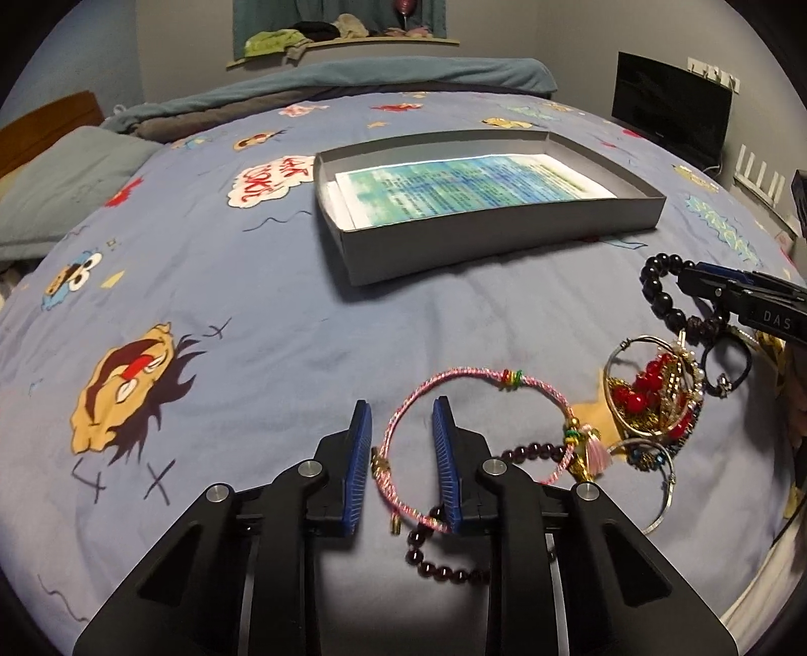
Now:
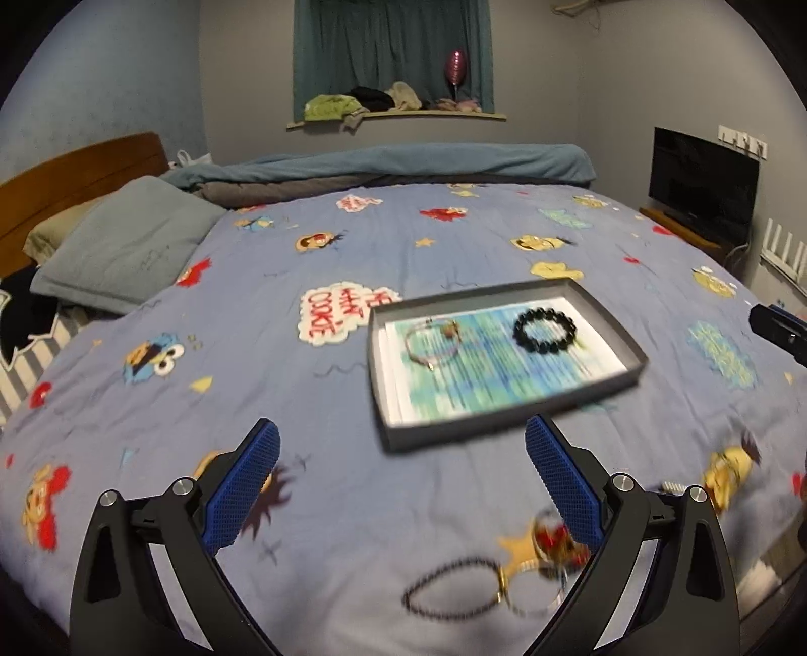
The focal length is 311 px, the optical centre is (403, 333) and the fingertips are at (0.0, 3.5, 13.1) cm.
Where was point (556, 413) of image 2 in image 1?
[575, 240]
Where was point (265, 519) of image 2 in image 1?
[153, 424]
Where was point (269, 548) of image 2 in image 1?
[157, 477]
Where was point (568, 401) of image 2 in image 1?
[587, 223]
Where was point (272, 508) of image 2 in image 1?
[166, 405]
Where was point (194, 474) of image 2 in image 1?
[90, 382]
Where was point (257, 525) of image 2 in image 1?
[144, 436]
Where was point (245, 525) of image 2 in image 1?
[127, 445]
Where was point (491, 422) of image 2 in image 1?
[497, 236]
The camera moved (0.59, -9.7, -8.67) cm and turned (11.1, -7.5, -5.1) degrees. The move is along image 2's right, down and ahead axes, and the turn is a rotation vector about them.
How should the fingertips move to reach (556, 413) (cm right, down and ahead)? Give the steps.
Match in image 1: (575, 240)
Lens distortion: too large to triangulate
Depth ≈ 27.4 cm
Right of the camera ≈ 15.1 cm
Down from the camera ≈ 7.8 cm
Offset = (right, down, depth) - fingertips = (15.1, 7.8, 27.4) - (0.0, 3.5, 13.1) = (15.1, 4.3, 14.3) cm
Between the fingers? no
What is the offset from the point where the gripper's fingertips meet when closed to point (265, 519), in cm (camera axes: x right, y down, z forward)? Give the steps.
Match in image 1: (153, 424)
Lens distortion: too large to triangulate
Depth ≈ 19.9 cm
Right of the camera ≈ -11.1 cm
Down from the camera ≈ 14.9 cm
Offset = (right, down, depth) - fingertips = (-11.1, 14.9, 19.9) - (0.0, 3.5, 13.1) = (-11.1, 11.4, 6.8) cm
Between the fingers? no
